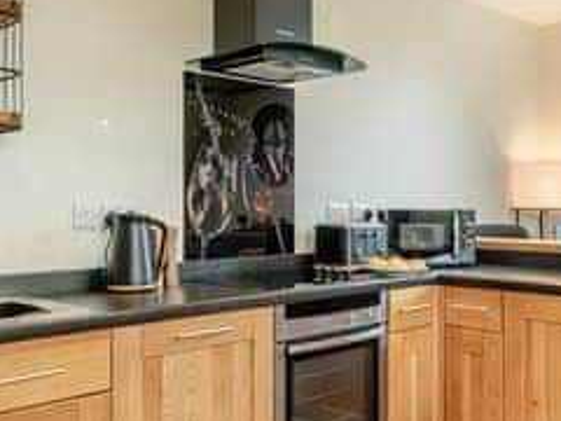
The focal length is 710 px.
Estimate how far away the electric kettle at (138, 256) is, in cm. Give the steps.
Edge pixels: (138, 212), (138, 291)
Real span ≈ 28.3 cm
Span in the image = 291 − 212 = 79 px
Distance from the camera = focal length × real span / span in the image = 710 × 28.3 / 79 = 254.3 cm
